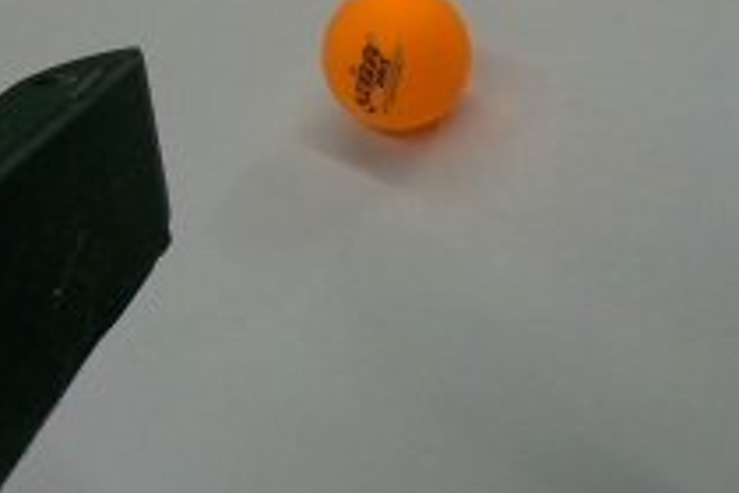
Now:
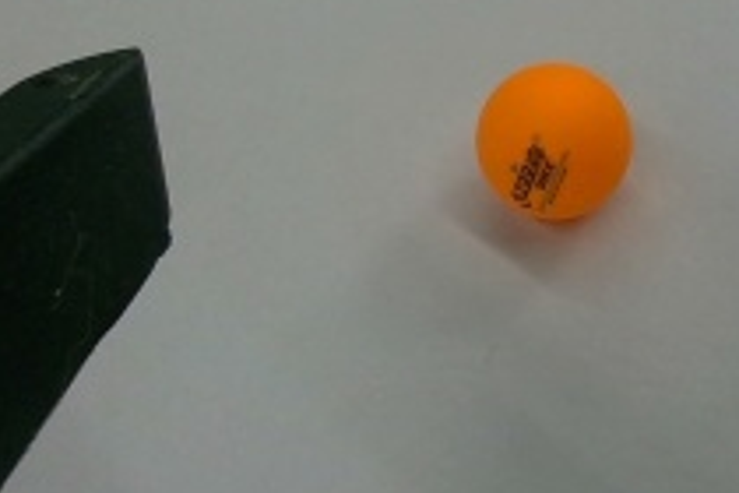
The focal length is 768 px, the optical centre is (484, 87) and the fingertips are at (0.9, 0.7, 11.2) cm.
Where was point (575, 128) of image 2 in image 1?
[409, 29]
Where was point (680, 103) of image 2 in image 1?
[529, 35]
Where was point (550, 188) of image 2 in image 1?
[389, 84]
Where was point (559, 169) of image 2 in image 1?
[394, 64]
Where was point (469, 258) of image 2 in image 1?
[325, 175]
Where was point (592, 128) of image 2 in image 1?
[427, 30]
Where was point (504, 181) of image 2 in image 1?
[347, 87]
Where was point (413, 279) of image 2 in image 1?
[269, 199]
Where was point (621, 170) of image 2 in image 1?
[461, 76]
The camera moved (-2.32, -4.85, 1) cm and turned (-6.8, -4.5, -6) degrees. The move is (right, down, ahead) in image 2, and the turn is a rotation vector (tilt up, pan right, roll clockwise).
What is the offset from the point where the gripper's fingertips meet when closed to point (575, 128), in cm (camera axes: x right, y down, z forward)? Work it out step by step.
In image 1: (409, 29)
Lens distortion: small
With the camera's turn undone = (409, 29) rotated by (6.8, 4.5, 6) degrees = (480, -68)
Shift in y = -68 - 128 = -196 px
Pixels from centre = -68 - 87 = -155 px
Depth = (focal length × move down - pixels from centre × move ahead) / shift = (768 × (-4.85) - (-155) × 1) / (-196) = (-3724.8 - (-155)) / (-196) = -3569.8 / (-196) = 18.2 cm
Right of the camera = (x - centre x) × depth / focal length = (575 - 484) × 18.2 / 768 = 2.2 cm
Down from the camera = (y - centre y) × depth / focal length = (128 - 87) × 18.2 / 768 = 1.0 cm
From the fingertips = (right, down, depth) - fingertips = (2.2, 1.0, 18.2) - (0.9, 0.7, 11.2) = (1.3, 0.3, 7.0) cm
Between the fingers? no
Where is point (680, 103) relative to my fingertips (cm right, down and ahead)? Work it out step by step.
In image 1: (529, 35)
Lens distortion: small
With the camera's turn undone = (529, 35) rotated by (6.8, 4.5, 6) degrees = (601, -50)
Shift in y = -50 - 103 = -153 px
Pixels from centre = -50 - 87 = -137 px
Depth = (focal length × move down - pixels from centre × move ahead) / shift = (768 × (-4.85) - (-137) × 1) / (-153) = (-3724.8 - (-137)) / (-153) = -3587.8 / (-153) = 23.4 cm
Right of the camera = (x - centre x) × depth / focal length = (680 - 484) × 23.4 / 768 = 6.0 cm
Down from the camera = (y - centre y) × depth / focal length = (103 - 87) × 23.4 / 768 = 0.5 cm
From the fingertips = (right, down, depth) - fingertips = (6.0, 0.5, 23.4) - (0.9, 0.7, 11.2) = (5.1, -0.2, 12.2) cm
Between the fingers? no
